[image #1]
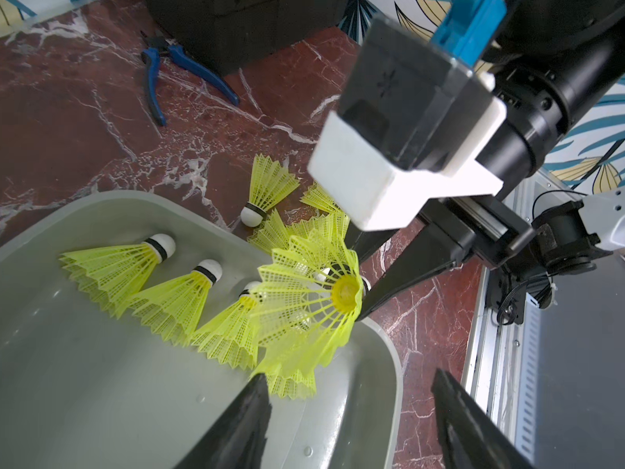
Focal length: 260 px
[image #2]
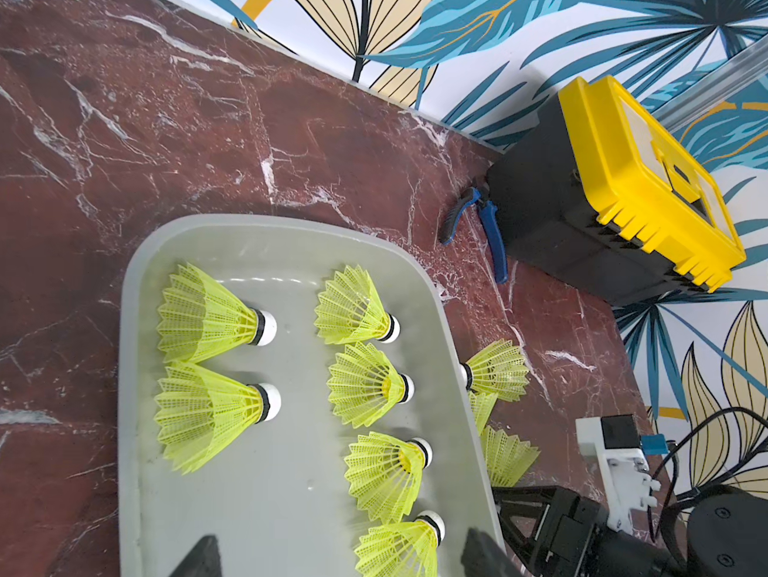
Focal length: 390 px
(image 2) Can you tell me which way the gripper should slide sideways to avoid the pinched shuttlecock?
left
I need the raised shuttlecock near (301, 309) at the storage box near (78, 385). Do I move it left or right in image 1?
left
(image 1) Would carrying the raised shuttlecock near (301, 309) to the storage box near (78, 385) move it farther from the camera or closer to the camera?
farther
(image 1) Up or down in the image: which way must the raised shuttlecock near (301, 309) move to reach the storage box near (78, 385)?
down
